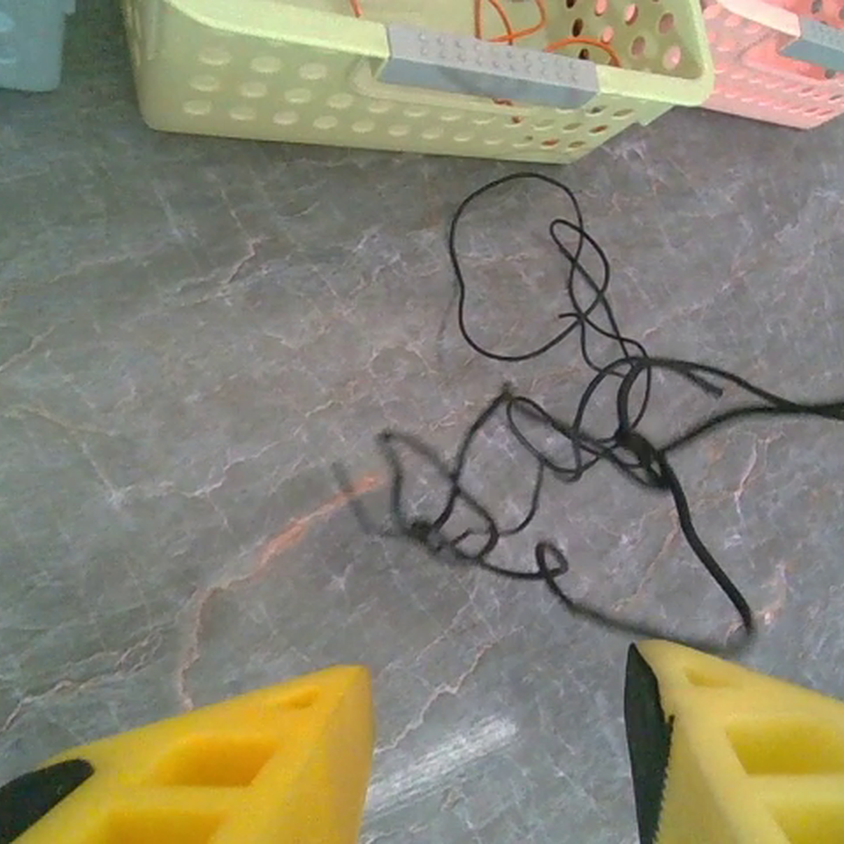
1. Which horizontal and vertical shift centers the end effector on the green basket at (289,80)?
To aim the arm at the green basket at (289,80), jog it 67 mm to the left and 75 mm up.
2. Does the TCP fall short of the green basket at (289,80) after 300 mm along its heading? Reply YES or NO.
NO
